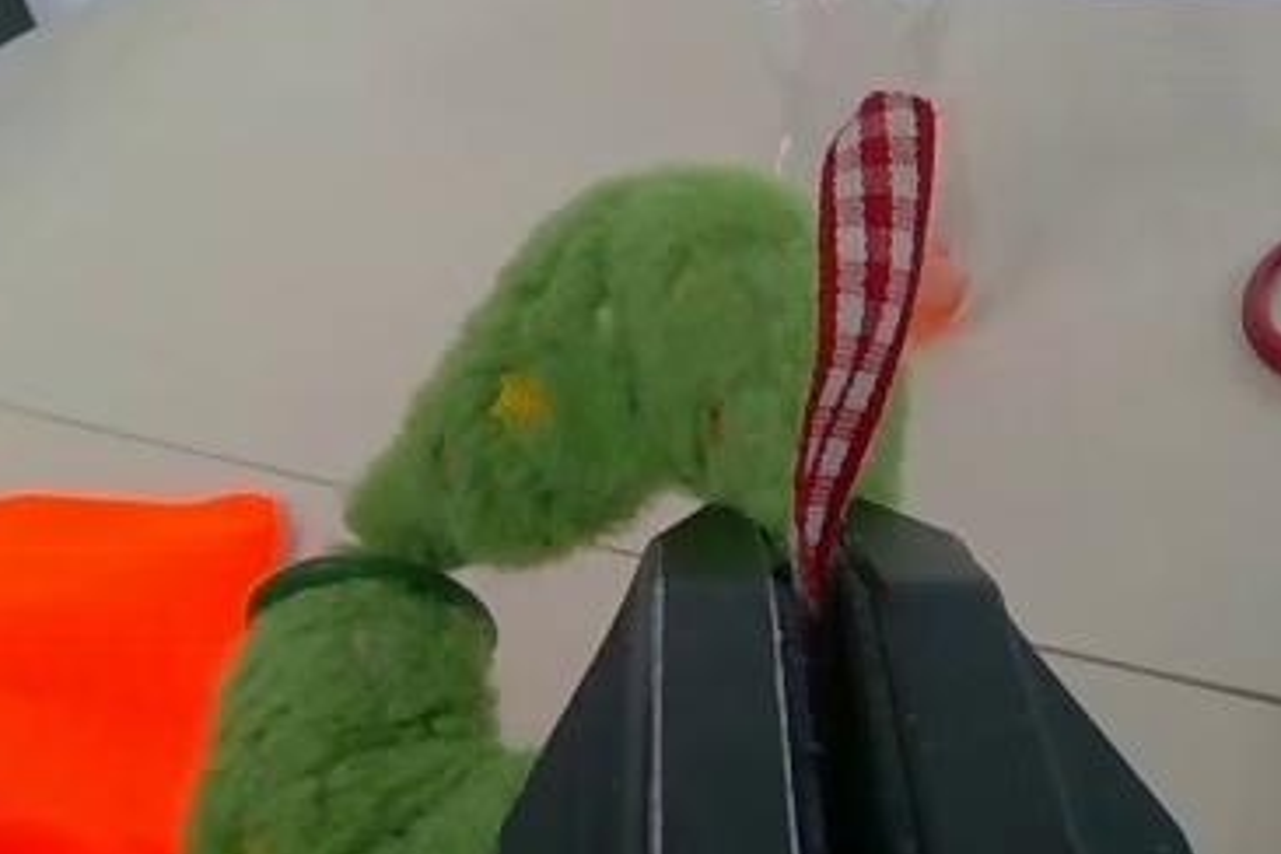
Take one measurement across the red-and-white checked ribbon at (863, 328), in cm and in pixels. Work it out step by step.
True size ≈ 3.2 cm
Endpoints: (849, 501), (884, 93)
Apparent size = √((884 - 849)² + (501 - 93)²) = 409 px
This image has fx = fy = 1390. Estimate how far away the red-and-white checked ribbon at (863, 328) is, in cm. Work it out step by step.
Depth = focal length · true size / apparent size = 1390 · 3.2 / 409 = 10.9 cm
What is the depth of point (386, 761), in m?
0.112
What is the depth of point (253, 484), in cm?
41.7
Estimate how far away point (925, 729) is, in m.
0.068
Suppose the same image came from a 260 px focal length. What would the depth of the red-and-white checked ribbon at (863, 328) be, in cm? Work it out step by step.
Depth = focal length · true size / apparent size = 260 · 3.2 / 409 = 2.0 cm
